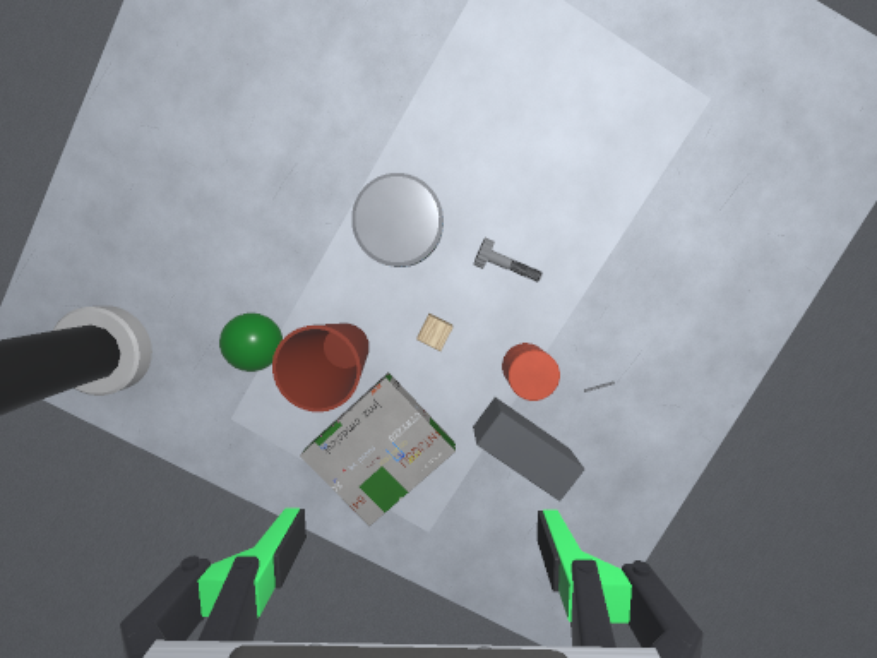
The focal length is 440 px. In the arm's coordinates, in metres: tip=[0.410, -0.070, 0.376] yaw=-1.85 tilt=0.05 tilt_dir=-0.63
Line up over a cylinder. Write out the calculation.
Cylinder: at (530, 372)
Where the gripper would land: (434, 358)
Gap right in the picture ≈ 0.089 m
Gap up in the picture ≈ -0.005 m
Picture right, in the arm's axes = (cos(yaw), sin(yaw)) = (cos(-1.85), sin(-1.85)) = (-0.276, -0.961)
Picture up, in the arm's axes = (-sin(yaw), cos(yaw)) = (0.961, -0.276)
Move = gap right × picture right + gap up × picture up = 0.089 × (-0.276, -0.961) + (-0.005) × (0.961, -0.276) = (-0.029, -0.084) m
New position = tip + move = (0.410, -0.070) + (-0.029, -0.084) = (0.381, -0.154) m
Distance to move = √((-0.029)² + (-0.084)²) = 0.089 m
Already lined up (within 0.02 m)? 0.089 ≥ 0.02, so no
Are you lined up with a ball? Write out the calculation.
Ball: at (250, 341)
Where the gripper would land: (434, 358)
Gap right in the picture ≈ -0.165 m
Gap up in the picture ≈ 0.025 m
Picture right, in the arm's axes = (cos(yaw), sin(yaw)) = (cos(-1.85), sin(-1.85)) = (-0.276, -0.961)
Picture up, in the arm's axes = (-sin(yaw), cos(yaw)) = (0.961, -0.276)
Move = gap right × picture right + gap up × picture up = -0.165 × (-0.276, -0.961) + 0.025 × (0.961, -0.276) = (0.070, 0.152) m
New position = tip + move = (0.410, -0.070) + (0.070, 0.152) = (0.480, 0.082) m
Distance to move = √(0.070² + 0.152²) = 0.167 m
Lined up (within 0.02 m)? 0.167 ≥ 0.02, so no
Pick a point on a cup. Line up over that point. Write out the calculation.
Cup: at (321, 365)
Where the gripper would land: (434, 358)
Gap right in the picture ≈ -0.111 m
Gap up in the picture ≈ -0.003 m
Picture right, in the arm's axes = (cos(yaw), sin(yaw)) = (cos(-1.85), sin(-1.85)) = (-0.276, -0.961)
Picture up, in the arm's axes = (-sin(yaw), cos(yaw)) = (0.961, -0.276)
Move = gap right × picture right + gap up × picture up = -0.111 × (-0.276, -0.961) + (-0.003) × (0.961, -0.276) = (0.028, 0.107) m
New position = tip + move = (0.410, -0.070) + (0.028, 0.107) = (0.438, 0.037) m
Distance to move = √(0.028² + 0.107²) = 0.111 m
Already lined up (within 0.02 m)? 0.111 ≥ 0.02, so no
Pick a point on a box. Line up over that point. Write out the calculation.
Box: at (379, 449)
Where the gripper would land: (434, 358)
Gap right in the picture ≈ -0.055 m
Gap up in the picture ≈ -0.088 m
Picture right, in the arm's axes = (cos(yaw), sin(yaw)) = (cos(-1.85), sin(-1.85)) = (-0.276, -0.961)
Picture up, in the arm's axes = (-sin(yaw), cos(yaw)) = (0.961, -0.276)
Move = gap right × picture right + gap up × picture up = -0.055 × (-0.276, -0.961) + (-0.088) × (0.961, -0.276) = (-0.069, 0.077) m
New position = tip + move = (0.410, -0.070) + (-0.069, 0.077) = (0.341, 0.007) m
Distance to move = √((-0.069)² + 0.077²) = 0.103 m
Already lined up (within 0.02 m)? 0.103 ≥ 0.02, so no
